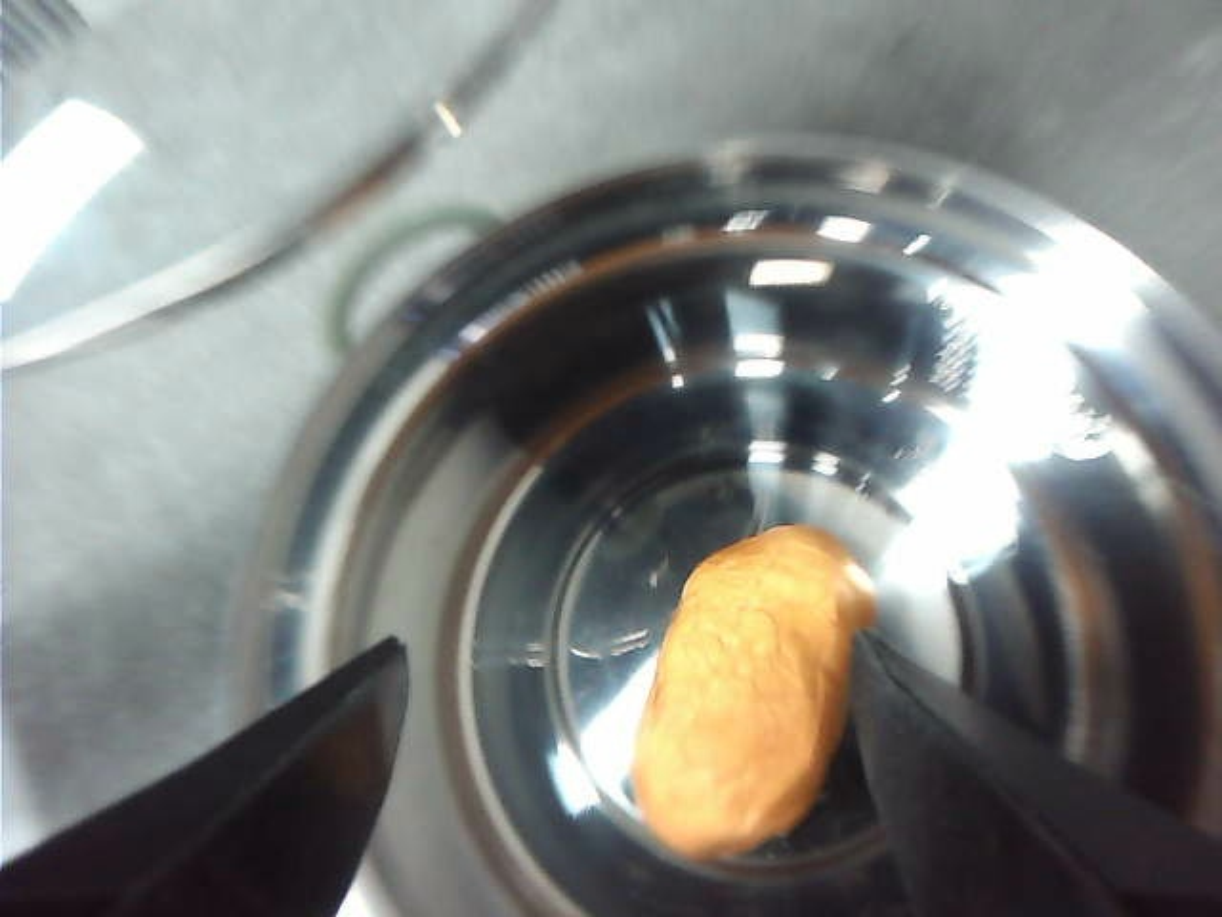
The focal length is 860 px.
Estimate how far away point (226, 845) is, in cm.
7.7
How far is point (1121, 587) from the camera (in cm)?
20.9
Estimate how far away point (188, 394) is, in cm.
40.3
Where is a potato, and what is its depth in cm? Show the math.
Location: (745, 711)
Edges: (705, 857), (797, 526)
Size in the image = √((797 − 705)² + (857 − 526)²) = 344 px
True size ≈ 8.6 cm
Distance from the camera = focal length × true size / size in the image = 860 × 8.6 / 344 = 21.5 cm
